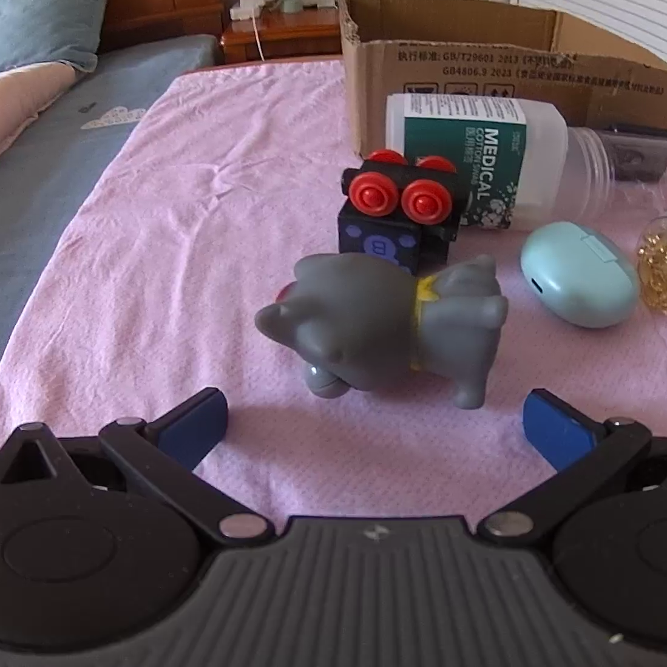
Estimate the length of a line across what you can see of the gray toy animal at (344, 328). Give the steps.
True size ~ 7.3 cm
Opposite edges: (255, 326), (501, 334)
Apparent size = sqrt((501 - 255)**2 + (334 - 326)**2) = 246 px
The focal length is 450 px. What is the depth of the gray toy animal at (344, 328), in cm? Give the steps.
Distance from the camera = focal length * true size / apparent size = 450 * 7.3 / 246 = 13.4 cm
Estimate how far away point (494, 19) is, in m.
0.431
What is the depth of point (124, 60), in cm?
80.1
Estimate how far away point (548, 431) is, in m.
0.121
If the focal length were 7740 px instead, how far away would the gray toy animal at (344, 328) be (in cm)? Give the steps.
Distance from the camera = focal length * true size / apparent size = 7740 * 7.3 / 246 = 229.7 cm
